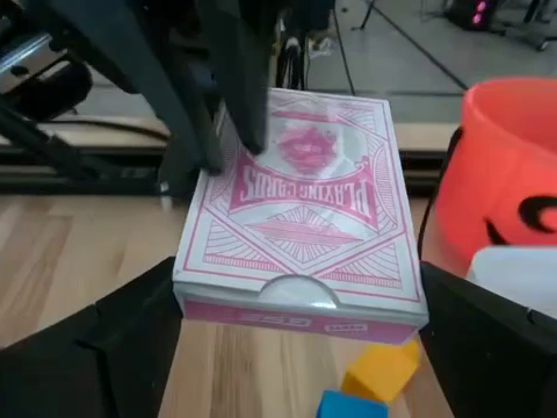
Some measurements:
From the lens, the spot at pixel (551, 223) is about 277 millimetres away.
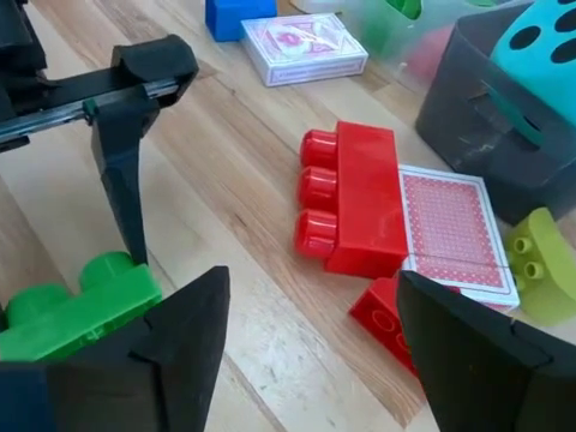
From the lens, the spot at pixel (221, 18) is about 320 millimetres away.
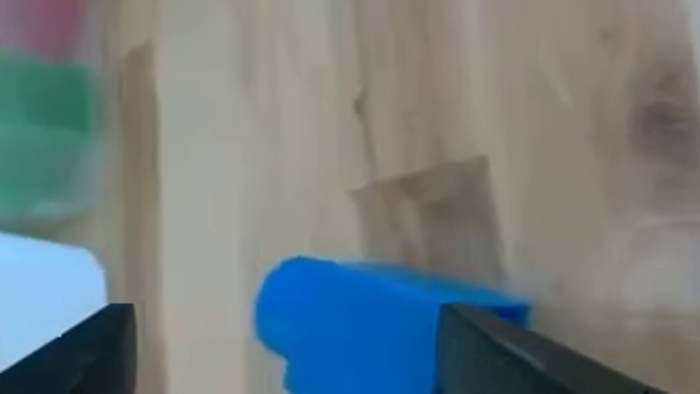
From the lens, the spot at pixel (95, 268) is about 269 millimetres away.
